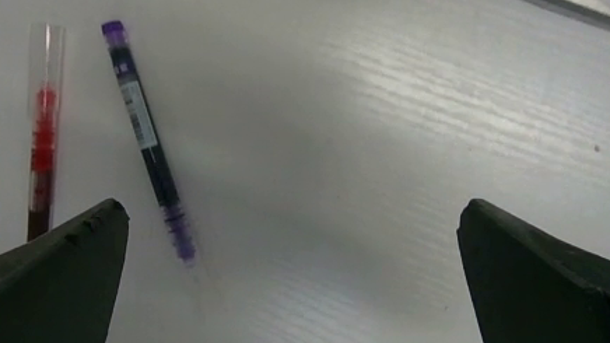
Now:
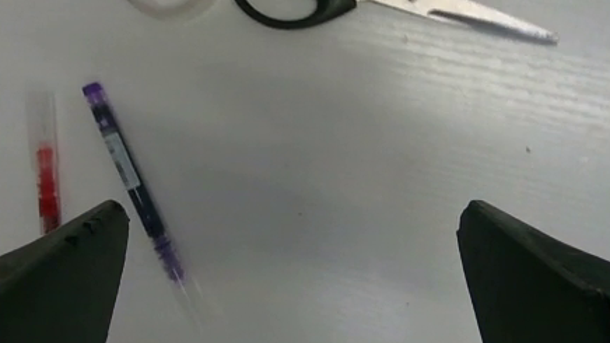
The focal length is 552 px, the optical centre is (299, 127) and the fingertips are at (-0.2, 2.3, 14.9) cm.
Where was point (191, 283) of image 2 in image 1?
[201, 265]
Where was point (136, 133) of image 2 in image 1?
[158, 83]
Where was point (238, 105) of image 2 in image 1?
[282, 64]
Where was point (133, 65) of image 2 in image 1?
[165, 4]
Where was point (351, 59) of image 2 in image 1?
[417, 28]
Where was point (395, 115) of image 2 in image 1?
[457, 95]
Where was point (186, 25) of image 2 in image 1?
out of view
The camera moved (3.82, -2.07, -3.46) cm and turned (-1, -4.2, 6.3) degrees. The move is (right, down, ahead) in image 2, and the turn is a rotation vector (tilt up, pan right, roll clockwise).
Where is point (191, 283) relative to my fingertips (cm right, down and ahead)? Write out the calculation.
Match in image 1: (201, 265)
Lens distortion: small
With the camera's turn undone = (201, 265) rotated by (1, 4.2, -6.3) degrees = (257, 261)
Disparity in x = 257 - 191 = 66 px
Pixels from centre = 257 - 299 = -42 px
Depth = (focal length * move right - pixels from centre * move ahead) / disparity = (552 * 3.82 - (-42) * (-3.46)) / 66 = (2108.64 - 145.32) / 66 = 1963.32 / 66 = 29.7 cm
Right of the camera = (x - centre x) * depth / focal length = (191 - 299) * 29.7 / 552 = -5.8 cm
Down from the camera = (y - centre y) * depth / focal length = (283 - 127) * 29.7 / 552 = 8.4 cm
From the fingertips = (right, down, depth) - fingertips = (-5.8, 8.4, 29.7) - (-0.2, 2.3, 14.9) = (-5.6, 6.1, 14.8) cm
Between the fingers? no
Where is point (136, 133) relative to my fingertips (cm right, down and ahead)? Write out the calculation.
Match in image 1: (158, 83)
Lens distortion: small
With the camera's turn undone = (158, 83) rotated by (1, 4.2, -6.3) degrees = (196, 87)
Disparity in x = 196 - 136 = 60 px
Pixels from centre = 196 - 299 = -103 px
Depth = (focal length * move right - pixels from centre * move ahead) / disparity = (552 * 3.82 - (-103) * (-3.46)) / 60 = (2108.64 - 356.38) / 60 = 1752.26 / 60 = 29.2 cm
Right of the camera = (x - centre x) * depth / focal length = (136 - 299) * 29.2 / 552 = -8.6 cm
Down from the camera = (y - centre y) * depth / focal length = (133 - 127) * 29.2 / 552 = 0.3 cm
From the fingertips = (right, down, depth) - fingertips = (-8.6, 0.3, 29.2) - (-0.2, 2.3, 14.9) = (-8.4, -2.0, 14.3) cm
Between the fingers? no
